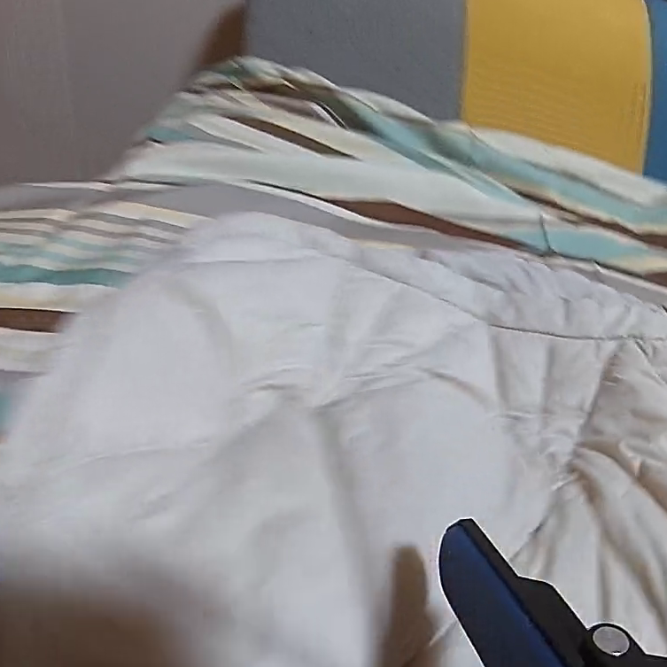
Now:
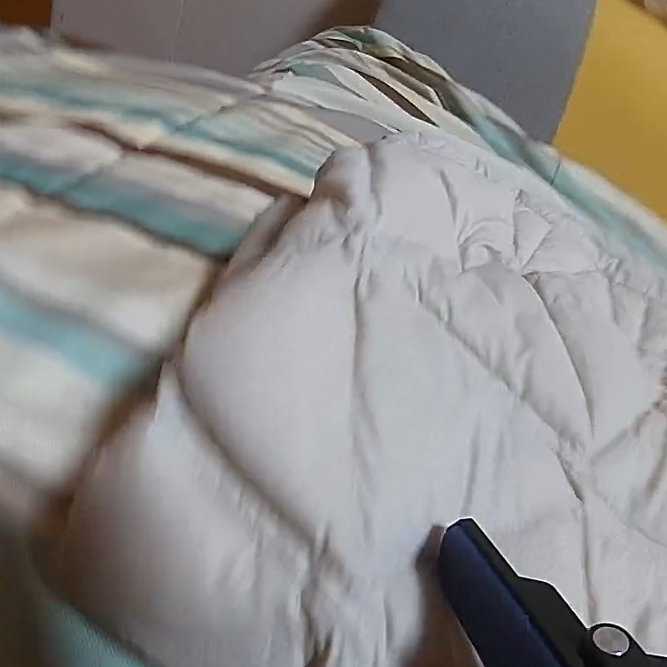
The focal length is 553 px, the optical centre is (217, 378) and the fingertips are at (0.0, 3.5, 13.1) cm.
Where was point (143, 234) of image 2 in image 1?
out of view
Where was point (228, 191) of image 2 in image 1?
[43, 345]
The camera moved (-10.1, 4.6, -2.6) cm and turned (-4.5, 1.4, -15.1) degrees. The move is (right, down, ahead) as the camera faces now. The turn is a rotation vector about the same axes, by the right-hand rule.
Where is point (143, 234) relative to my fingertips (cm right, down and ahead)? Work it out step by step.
Same point in image 1: out of view, so can't triangulate
Depth by eye ≈ 27.6 cm
Right of the camera ≈ -3.8 cm
Down from the camera ≈ -7.4 cm
From the fingertips = (right, down, depth) - fingertips = (-3.8, -7.4, 27.6) - (0.0, 3.5, 13.1) = (-3.8, -10.9, 14.5) cm
Between the fingers? no
